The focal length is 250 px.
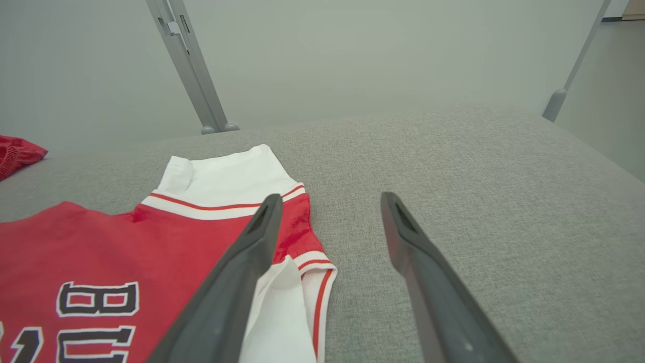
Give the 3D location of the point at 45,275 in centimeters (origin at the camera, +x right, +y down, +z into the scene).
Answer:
(-21.8, 7.5, 18.4)

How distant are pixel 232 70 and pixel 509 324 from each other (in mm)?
669

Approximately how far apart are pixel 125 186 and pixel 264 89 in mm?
434

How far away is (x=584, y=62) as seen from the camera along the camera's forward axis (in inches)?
24.54

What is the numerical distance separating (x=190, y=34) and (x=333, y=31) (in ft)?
1.057

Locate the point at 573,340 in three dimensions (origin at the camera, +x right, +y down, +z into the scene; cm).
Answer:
(15.3, 9.8, 14.2)

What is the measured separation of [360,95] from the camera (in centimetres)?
66.1

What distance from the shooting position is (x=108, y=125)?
2.194 ft

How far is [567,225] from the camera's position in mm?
203

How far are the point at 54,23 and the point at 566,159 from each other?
0.953 metres

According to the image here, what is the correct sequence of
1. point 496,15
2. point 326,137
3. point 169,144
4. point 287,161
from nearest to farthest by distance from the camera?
point 287,161 → point 326,137 → point 169,144 → point 496,15

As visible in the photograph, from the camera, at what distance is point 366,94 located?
0.662m

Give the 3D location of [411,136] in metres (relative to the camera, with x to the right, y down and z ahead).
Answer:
(0.116, -0.057, 0.322)

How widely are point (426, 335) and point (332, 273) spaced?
0.402ft

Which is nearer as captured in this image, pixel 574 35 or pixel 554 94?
pixel 574 35

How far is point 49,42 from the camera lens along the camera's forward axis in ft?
1.735

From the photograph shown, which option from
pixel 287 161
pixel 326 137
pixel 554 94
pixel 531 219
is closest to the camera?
pixel 531 219

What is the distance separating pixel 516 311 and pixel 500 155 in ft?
0.593

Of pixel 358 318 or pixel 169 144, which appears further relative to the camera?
pixel 169 144

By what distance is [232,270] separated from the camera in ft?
0.233

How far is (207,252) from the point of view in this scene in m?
0.195

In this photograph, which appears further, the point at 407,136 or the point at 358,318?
the point at 407,136

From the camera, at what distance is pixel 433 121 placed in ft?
1.158
